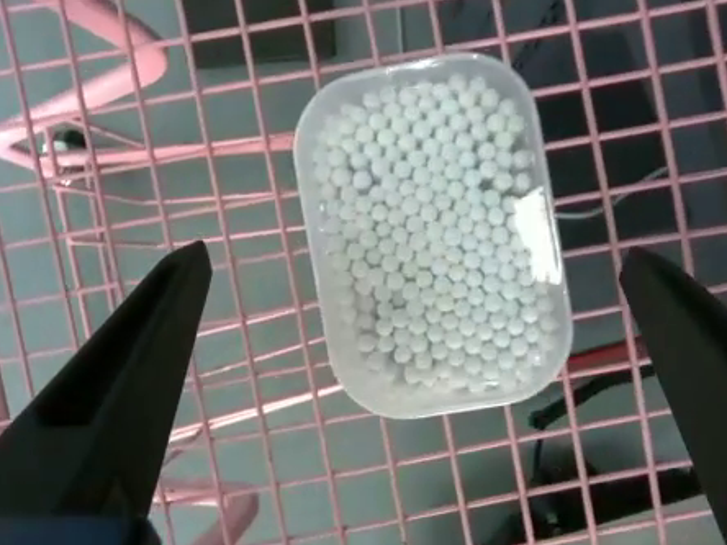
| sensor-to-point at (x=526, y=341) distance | 5.1 inches. |
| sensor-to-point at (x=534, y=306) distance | 5.1 inches. |
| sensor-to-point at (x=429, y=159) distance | 5.1 inches. |
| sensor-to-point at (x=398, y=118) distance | 5.1 inches. |
